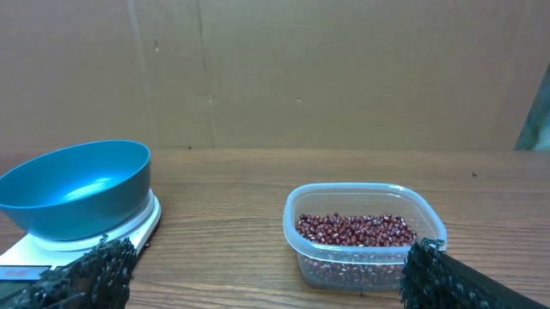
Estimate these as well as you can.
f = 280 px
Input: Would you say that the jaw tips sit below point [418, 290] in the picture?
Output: no
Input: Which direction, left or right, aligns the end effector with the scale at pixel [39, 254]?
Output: left
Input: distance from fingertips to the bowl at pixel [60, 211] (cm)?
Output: 28.5
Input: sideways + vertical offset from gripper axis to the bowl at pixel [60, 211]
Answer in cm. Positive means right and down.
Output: (-21.6, 9.9)
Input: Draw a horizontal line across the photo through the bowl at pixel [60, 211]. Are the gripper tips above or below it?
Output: below
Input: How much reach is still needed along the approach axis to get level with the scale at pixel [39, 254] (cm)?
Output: 16.9
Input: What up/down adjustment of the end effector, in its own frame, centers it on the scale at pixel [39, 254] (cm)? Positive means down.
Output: 17.0
